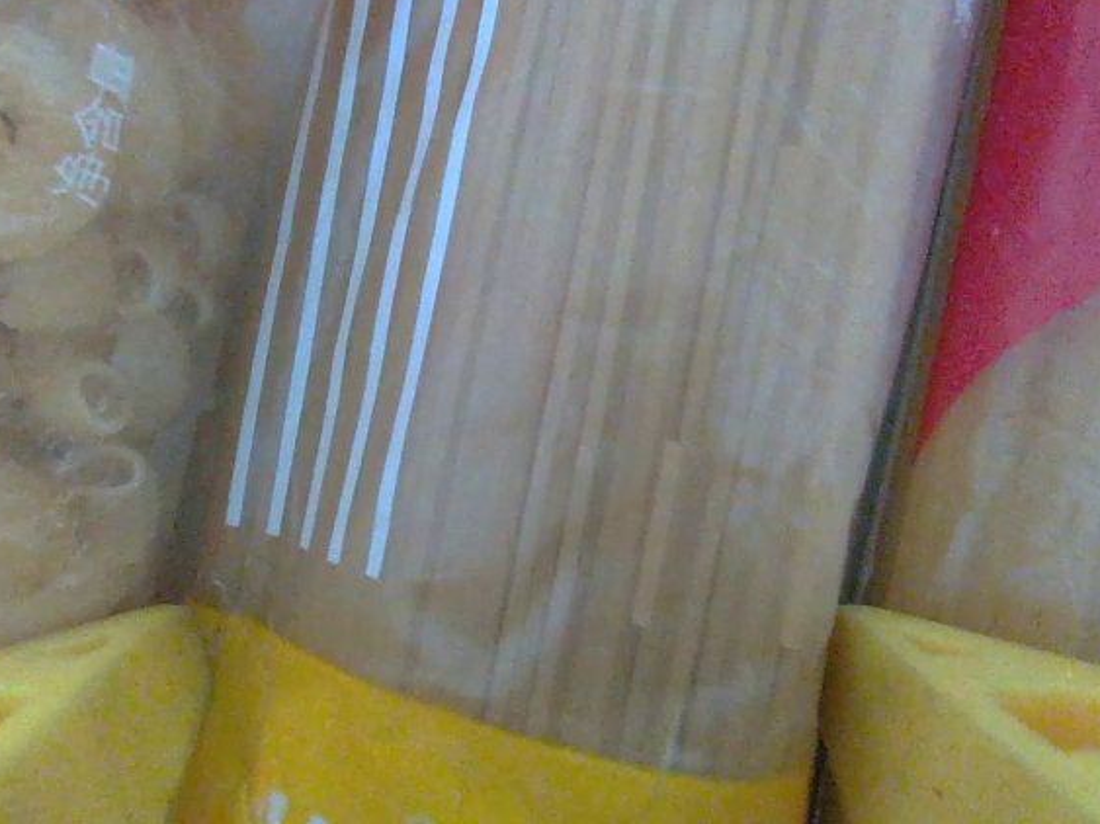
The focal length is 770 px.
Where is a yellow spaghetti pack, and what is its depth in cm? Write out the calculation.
Location: (628, 278)
Opposite edges: (259, 272), (881, 411)
Span in pixels = √((881 - 259)² + (411 - 272)²) = 637 px
Physical span ≈ 7.3 cm
Distance = focal length · physical span / span in pixels = 770 · 7.3 / 637 = 8.8 cm
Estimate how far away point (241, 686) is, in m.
0.09
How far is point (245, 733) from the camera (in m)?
0.09
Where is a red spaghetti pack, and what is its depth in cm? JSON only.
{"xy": [1038, 180], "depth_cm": 8.5}
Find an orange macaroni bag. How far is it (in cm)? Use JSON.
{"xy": [22, 278], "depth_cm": 7.3}
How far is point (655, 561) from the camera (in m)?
0.08
